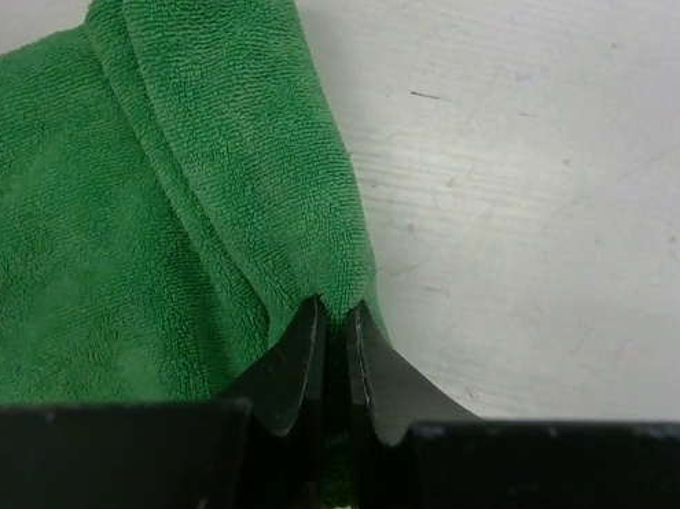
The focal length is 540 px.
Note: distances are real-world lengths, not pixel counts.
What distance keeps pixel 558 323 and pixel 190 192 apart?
12.5 cm

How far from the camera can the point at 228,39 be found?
0.468 feet

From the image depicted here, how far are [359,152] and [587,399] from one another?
0.11 m

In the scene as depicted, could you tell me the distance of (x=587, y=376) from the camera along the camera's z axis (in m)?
0.18

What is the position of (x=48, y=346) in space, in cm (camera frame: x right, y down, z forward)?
(-8.8, 2.8, 16.3)

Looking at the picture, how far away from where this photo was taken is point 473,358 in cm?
17.8

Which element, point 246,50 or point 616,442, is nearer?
point 616,442

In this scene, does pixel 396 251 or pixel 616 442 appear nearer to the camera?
pixel 616 442

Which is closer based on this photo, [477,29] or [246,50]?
[246,50]

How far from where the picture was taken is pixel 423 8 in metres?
0.18

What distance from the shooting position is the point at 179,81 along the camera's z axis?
0.14 meters

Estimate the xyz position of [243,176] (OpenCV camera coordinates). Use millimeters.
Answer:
(-26, -21, 145)

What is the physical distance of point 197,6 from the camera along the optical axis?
0.14 metres

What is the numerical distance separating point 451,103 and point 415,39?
2.4cm

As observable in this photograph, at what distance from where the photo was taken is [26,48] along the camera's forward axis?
0.16m

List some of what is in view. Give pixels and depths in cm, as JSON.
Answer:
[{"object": "short roll", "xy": [234, 117], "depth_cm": 14.5}]

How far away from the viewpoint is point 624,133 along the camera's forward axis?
18.0 cm
